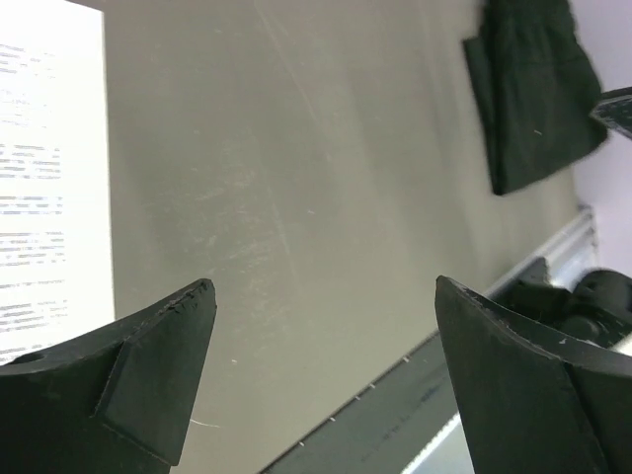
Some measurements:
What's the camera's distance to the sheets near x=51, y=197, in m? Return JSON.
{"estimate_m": 0.233}
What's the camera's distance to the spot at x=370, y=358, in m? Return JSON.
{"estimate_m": 0.398}
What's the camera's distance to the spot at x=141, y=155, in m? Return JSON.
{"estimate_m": 0.263}
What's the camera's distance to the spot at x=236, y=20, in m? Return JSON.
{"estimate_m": 0.299}
